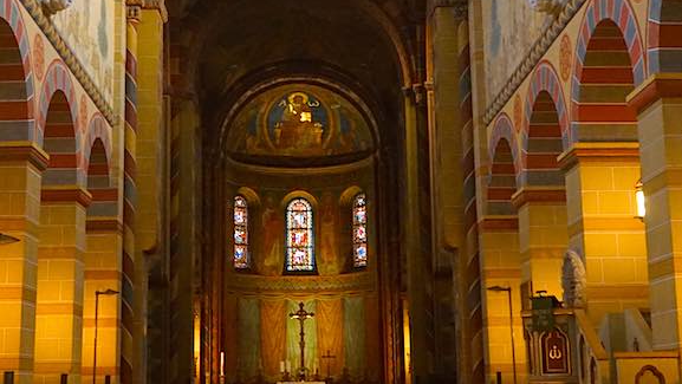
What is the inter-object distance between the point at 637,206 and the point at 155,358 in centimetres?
1239

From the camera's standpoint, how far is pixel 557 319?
1288cm

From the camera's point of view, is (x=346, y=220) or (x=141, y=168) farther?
(x=346, y=220)

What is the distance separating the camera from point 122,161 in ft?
59.8

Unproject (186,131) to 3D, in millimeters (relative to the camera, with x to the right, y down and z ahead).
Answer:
(-3354, -1303, 25163)

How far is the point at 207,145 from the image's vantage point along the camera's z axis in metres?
30.8

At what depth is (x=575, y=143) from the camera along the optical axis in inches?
503

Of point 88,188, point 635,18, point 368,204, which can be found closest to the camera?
point 635,18

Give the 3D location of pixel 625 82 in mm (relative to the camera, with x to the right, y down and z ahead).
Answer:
(3069, -1190, 12698)

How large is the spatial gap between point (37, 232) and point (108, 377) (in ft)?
15.7

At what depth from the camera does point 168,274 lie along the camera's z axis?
73.5 ft

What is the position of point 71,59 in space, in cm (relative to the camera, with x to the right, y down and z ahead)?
(-340, -166, 1453)

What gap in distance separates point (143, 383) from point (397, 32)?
10283 mm

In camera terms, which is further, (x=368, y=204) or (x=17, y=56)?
(x=368, y=204)

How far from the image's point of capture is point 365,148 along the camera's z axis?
35.2m

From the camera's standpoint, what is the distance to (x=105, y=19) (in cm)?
1743

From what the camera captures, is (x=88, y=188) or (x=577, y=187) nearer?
(x=577, y=187)

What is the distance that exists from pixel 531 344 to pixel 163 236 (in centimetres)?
959

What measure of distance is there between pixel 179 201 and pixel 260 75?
7844 millimetres

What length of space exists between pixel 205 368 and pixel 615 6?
20.0 meters

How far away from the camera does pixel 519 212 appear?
15.9 meters

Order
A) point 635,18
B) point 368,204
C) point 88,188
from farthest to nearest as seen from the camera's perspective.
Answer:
point 368,204 > point 88,188 > point 635,18

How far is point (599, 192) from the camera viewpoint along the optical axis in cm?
1276
